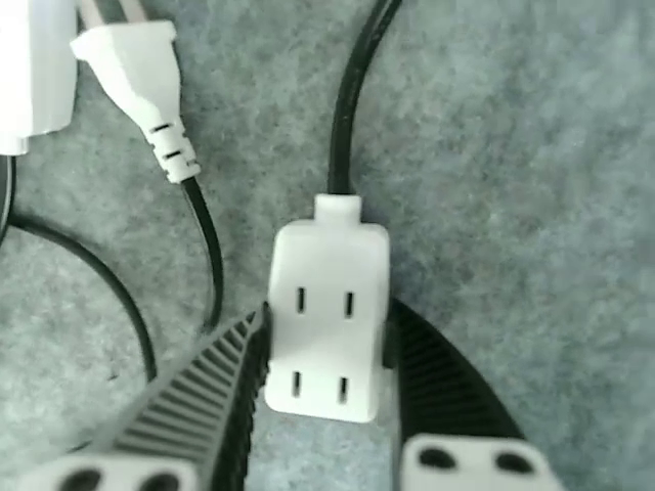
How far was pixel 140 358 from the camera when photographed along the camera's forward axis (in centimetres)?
14.9

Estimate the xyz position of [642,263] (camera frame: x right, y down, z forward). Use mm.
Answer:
(80, 4, 116)

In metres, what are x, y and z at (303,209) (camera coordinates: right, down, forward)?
(-0.006, -0.010, 0.128)

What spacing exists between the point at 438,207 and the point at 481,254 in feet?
0.06

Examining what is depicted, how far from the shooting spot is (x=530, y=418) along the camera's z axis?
0.433 ft

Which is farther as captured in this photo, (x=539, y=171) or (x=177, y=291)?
(x=177, y=291)

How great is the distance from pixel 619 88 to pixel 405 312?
0.07 metres

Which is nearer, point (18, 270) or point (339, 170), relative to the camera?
point (339, 170)

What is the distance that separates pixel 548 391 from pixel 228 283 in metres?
0.10

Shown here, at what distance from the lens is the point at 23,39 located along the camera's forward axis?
106 mm

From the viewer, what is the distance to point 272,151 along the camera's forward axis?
125 millimetres

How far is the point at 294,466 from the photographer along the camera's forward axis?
150 mm

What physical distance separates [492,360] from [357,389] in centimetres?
4.2

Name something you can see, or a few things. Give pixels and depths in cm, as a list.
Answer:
- white outlet socket [328, 339]: 11.3 cm
- white two-prong plug [128, 61]: 10.7 cm

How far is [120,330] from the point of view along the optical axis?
0.15 m

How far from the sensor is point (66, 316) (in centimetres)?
15.0

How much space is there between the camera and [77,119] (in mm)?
132

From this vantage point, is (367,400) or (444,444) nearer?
(444,444)
